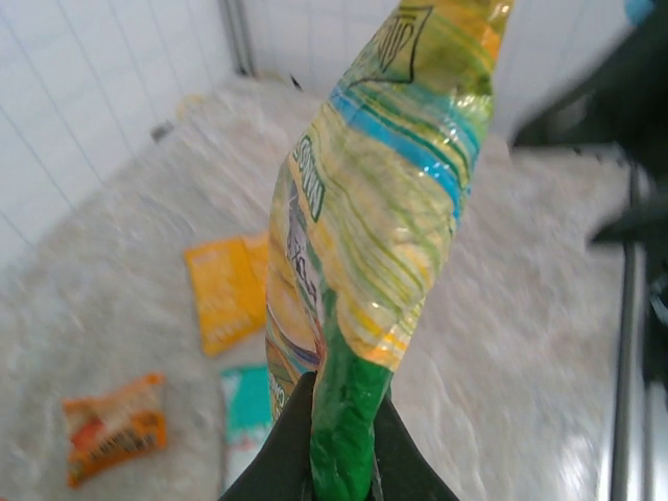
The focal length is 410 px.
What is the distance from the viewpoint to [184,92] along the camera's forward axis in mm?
745

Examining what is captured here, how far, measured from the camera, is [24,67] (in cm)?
50.0

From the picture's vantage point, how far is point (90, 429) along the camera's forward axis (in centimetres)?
37.5

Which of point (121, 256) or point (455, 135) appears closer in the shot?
point (455, 135)

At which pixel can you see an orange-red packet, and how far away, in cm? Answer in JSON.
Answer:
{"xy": [115, 428], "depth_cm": 37.5}

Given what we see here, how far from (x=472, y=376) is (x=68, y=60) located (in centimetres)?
64.1

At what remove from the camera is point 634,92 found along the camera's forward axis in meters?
0.157

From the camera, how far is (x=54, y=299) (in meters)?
0.494

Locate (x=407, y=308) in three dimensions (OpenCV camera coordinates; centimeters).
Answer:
(1.2, 0.9, 6.7)

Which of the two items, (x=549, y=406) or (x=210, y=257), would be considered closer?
(x=549, y=406)

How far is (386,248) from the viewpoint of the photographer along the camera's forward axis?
68 millimetres

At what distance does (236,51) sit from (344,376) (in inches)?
34.99

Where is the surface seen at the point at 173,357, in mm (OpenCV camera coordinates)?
(-171, 113, 439)

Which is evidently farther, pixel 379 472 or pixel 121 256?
pixel 121 256

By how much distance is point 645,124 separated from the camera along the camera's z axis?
0.175 meters

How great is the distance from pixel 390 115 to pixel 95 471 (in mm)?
432

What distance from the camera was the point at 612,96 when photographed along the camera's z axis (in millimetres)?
156

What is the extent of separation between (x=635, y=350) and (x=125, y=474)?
1.698 feet
